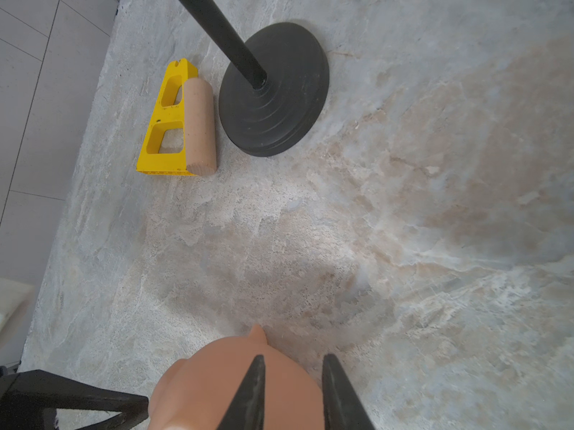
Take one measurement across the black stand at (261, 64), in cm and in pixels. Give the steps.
Actual size: about 10.4 cm
Edge pixels: (223, 78), (320, 45)
Size in pixels = sqrt((320 - 223)^2 + (78 - 45)^2) = 102 px
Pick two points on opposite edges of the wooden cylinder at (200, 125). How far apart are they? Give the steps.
Actual size: about 3.0 cm
Edge pixels: (184, 127), (214, 125)
Size in pixels = sqrt((214 - 184)^2 + (127 - 125)^2) = 30 px
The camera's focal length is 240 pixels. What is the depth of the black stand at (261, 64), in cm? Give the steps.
Depth = focal length * actual size / size in pixels = 240 * 10.4 / 102 = 24.5 cm
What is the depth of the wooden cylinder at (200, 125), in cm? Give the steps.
Depth = focal length * actual size / size in pixels = 240 * 3.0 / 30 = 24.0 cm
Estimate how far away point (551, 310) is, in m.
0.140
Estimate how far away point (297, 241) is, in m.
0.215
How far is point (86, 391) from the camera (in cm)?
17.1
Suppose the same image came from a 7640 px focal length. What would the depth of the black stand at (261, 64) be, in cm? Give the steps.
Depth = focal length * actual size / size in pixels = 7640 * 10.4 / 102 = 779.0 cm
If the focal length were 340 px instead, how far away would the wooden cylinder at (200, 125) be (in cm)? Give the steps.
Depth = focal length * actual size / size in pixels = 340 * 3.0 / 30 = 34.0 cm
